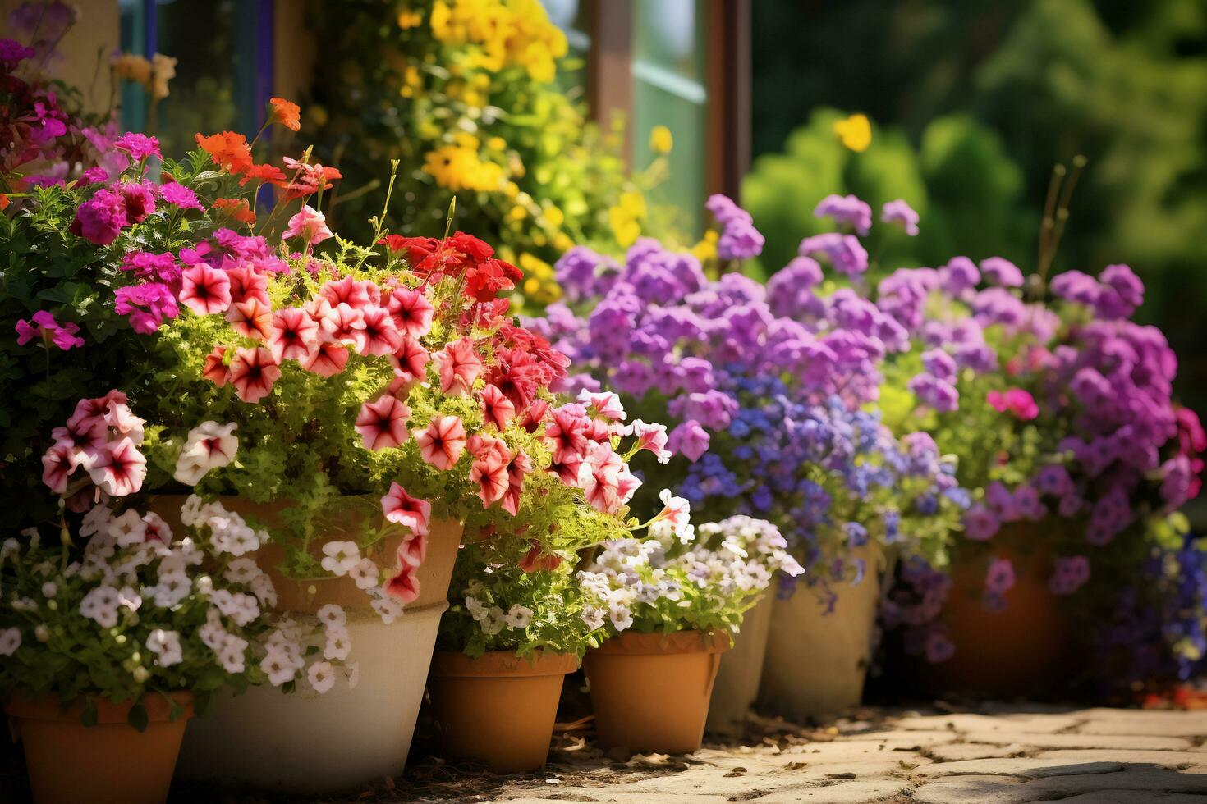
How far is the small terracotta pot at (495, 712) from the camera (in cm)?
279.7
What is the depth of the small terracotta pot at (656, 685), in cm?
307.6
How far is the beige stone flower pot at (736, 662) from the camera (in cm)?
352.5
